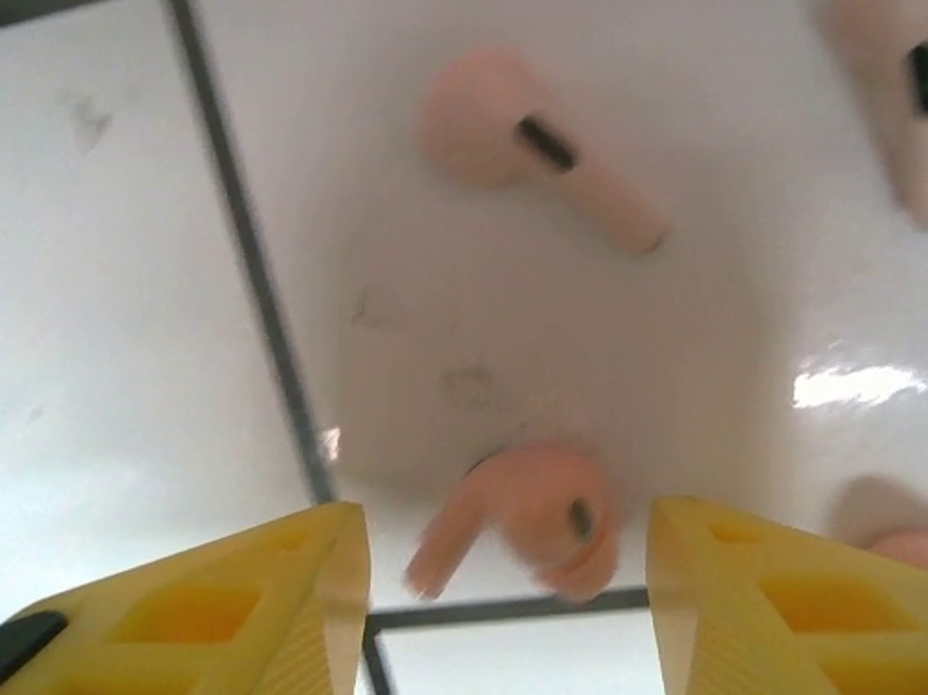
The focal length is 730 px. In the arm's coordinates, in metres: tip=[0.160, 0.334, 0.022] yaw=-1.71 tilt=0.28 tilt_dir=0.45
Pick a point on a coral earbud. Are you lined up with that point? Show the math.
Coral earbud: at (538, 516)
Going straight down, the gripper lands at: (513, 510)
Offset right in the picture ≈ 0.003 m
Offset up in the picture ≈ -0.001 m
Picture right, in the arm's axes = (cos(yaw), sin(yaw)) = (cos(-1.71), sin(-1.71)) = (-0.139, -0.990)
Picture up, in the arm's axes = (-sin(yaw), cos(yaw)) = (0.990, -0.139)
Move = offset right × picture right + offset up × picture up = 0.003 × (-0.139, -0.990) + (-0.001) × (0.990, -0.139) = (-0.001, -0.003) m
Target = tip + move = (0.160, 0.334) + (-0.001, -0.003) = (0.159, 0.331) m
Length of the move = √((-0.001)² + (-0.003)²) = 0.003 m
Lined up (within 0.02 m)? 0.003 < 0.02, so yes
